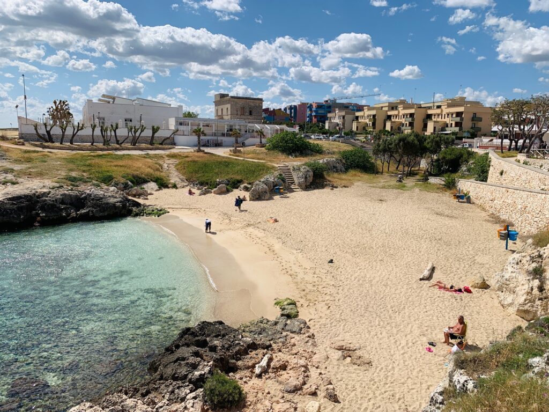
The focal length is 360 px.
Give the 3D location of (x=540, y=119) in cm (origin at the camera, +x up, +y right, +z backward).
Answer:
(1015, 3115, -4175)

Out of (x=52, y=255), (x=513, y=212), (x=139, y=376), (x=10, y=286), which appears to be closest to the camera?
(x=139, y=376)

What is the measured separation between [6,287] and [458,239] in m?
25.6

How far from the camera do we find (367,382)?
10.5 metres

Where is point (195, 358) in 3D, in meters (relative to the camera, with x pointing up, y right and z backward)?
(-4.77, -2.46, -11.17)

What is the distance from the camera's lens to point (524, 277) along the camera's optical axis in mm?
14258

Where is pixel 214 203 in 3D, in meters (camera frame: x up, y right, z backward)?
(0.28, -5.77, -34.38)

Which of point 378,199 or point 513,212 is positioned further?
point 378,199

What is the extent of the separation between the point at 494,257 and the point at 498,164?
63.0 feet

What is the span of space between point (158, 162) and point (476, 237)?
3641 cm

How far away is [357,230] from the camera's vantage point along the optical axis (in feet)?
82.6

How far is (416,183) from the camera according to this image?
43312mm

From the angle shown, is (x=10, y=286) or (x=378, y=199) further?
(x=378, y=199)

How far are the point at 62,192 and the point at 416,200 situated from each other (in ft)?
105

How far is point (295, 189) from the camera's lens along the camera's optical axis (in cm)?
3966

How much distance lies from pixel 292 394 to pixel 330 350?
2.43 m

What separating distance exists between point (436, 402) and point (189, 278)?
13183mm

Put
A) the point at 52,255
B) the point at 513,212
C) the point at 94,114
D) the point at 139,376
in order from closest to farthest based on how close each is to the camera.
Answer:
1. the point at 139,376
2. the point at 52,255
3. the point at 513,212
4. the point at 94,114

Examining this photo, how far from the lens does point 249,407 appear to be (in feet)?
31.3

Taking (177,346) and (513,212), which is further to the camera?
(513,212)

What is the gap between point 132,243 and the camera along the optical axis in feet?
77.6

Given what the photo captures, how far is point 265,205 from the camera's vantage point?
109 ft

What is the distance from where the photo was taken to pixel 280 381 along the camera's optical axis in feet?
34.8
